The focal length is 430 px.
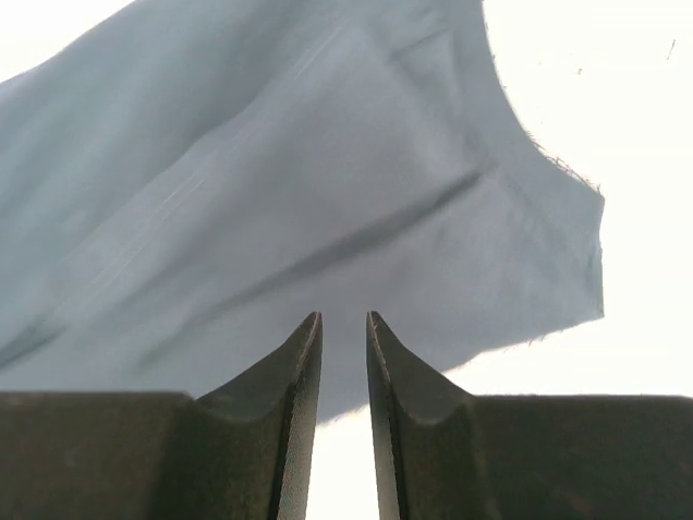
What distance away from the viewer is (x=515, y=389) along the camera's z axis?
0.25 m

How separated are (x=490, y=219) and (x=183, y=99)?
6.94 inches

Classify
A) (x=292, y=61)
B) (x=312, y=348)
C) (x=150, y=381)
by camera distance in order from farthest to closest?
(x=150, y=381) → (x=292, y=61) → (x=312, y=348)

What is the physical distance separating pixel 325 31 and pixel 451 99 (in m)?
0.07

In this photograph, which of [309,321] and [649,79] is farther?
[649,79]

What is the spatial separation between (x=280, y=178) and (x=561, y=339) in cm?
18.3

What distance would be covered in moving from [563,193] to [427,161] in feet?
0.26

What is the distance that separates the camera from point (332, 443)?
0.823ft

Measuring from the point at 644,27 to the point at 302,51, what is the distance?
181 millimetres

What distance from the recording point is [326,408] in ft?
0.81

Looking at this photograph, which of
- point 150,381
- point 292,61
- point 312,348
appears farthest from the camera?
point 150,381

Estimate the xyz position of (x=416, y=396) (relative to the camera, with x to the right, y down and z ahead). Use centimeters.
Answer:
(1.3, 2.5, 7.8)

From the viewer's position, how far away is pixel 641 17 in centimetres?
22.4

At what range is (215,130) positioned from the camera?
0.23 metres

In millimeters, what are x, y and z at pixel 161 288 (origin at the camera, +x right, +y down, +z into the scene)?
(-103, 16, 237)

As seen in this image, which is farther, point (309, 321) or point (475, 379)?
point (475, 379)

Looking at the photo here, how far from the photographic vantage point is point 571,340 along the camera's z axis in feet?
0.80

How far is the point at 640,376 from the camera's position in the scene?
248mm

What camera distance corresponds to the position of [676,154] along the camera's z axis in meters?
0.23

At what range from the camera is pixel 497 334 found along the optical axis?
0.798ft

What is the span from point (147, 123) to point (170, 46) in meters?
0.04

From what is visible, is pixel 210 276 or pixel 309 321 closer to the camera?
pixel 309 321

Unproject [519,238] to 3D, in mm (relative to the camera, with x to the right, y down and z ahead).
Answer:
(96, -12, 236)
